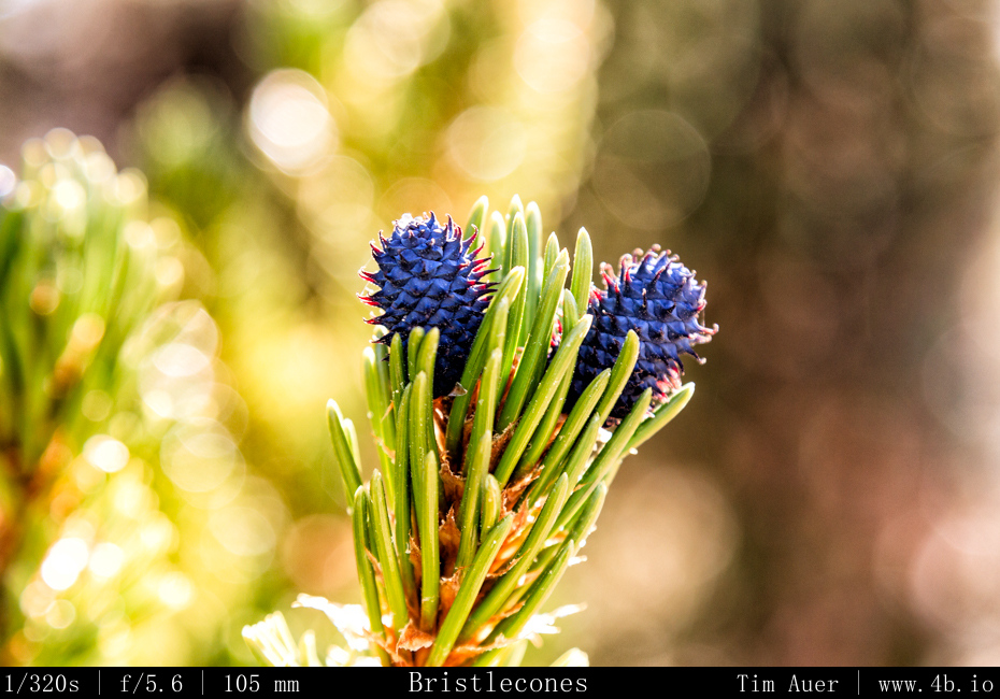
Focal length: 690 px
Could you work out the distance between the bristlecone pine shoot near <493, 432> and the purple pine cone near <431, 290>? I need it in mm.
13 mm

Before I do anything, I need to know how wide the purple pine cone near <431, 290> is. I need it in mm.
10 mm

Looking at this photo, what's the depth of the bristlecone pine shoot near <493, 432>? I need it in mm.
57 mm

What's the distance from my viewpoint to the purple pine cone near <431, 290>? I need it in mm.
51 mm

